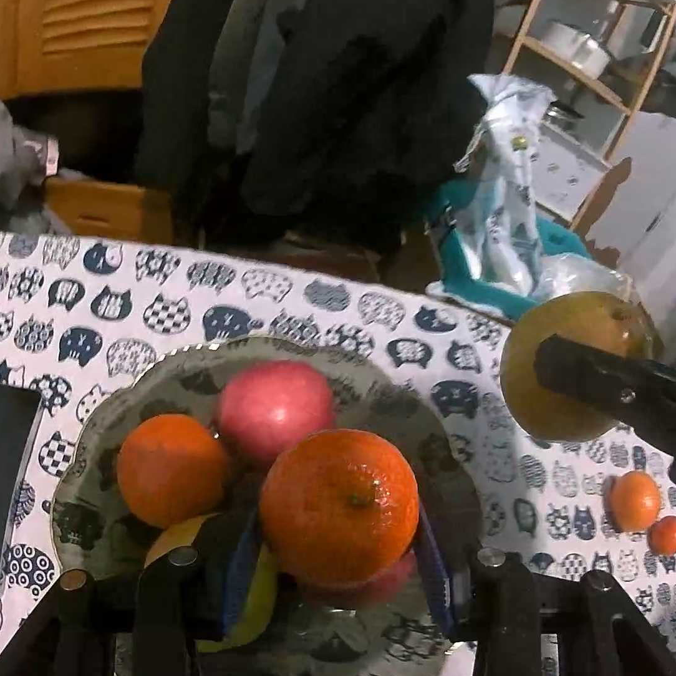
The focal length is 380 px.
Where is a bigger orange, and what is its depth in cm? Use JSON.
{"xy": [338, 499], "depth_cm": 9.0}
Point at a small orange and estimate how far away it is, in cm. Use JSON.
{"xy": [172, 469], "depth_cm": 18.5}
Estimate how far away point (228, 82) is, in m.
0.364
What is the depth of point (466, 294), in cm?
47.5
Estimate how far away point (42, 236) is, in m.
0.274
